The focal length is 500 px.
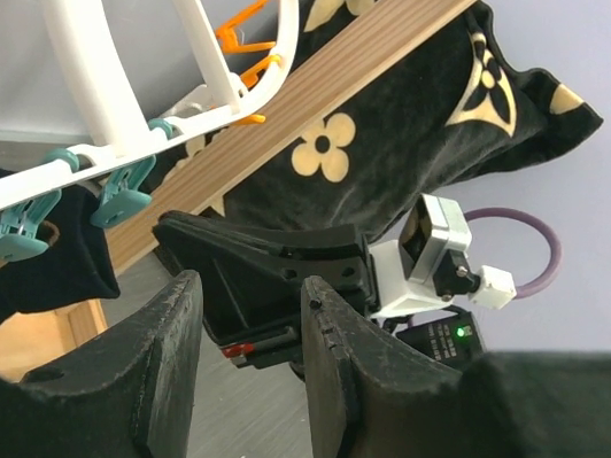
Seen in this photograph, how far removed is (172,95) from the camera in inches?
33.28

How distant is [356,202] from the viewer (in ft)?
2.44

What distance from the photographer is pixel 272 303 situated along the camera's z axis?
28.5 cm

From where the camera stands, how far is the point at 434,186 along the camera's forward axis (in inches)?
30.02

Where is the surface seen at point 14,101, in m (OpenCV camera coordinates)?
(-0.397, -0.174, 0.635)

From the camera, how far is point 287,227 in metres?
0.74

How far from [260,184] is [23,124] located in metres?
0.36

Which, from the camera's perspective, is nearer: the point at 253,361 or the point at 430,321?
the point at 253,361

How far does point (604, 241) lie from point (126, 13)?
2.437 feet

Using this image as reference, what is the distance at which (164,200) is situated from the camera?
0.51m

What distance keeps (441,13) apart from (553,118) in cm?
42.8

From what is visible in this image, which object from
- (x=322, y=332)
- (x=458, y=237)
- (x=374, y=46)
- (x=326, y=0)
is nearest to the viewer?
(x=322, y=332)

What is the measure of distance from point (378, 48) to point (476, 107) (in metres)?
0.33

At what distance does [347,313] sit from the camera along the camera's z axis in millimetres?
106

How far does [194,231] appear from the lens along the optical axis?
0.28m

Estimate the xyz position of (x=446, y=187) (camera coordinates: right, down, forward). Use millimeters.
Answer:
(230, -69, 845)

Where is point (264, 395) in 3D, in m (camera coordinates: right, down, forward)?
(-0.070, 0.279, 0.835)

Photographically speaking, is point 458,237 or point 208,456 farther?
point 208,456

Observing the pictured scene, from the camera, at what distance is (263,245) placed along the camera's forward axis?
29.1cm

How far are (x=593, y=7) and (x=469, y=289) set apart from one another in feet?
2.10

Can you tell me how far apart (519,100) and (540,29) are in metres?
0.13

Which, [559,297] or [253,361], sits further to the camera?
[559,297]

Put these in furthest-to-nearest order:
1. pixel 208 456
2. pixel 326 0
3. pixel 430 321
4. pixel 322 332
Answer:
pixel 326 0 → pixel 208 456 → pixel 430 321 → pixel 322 332
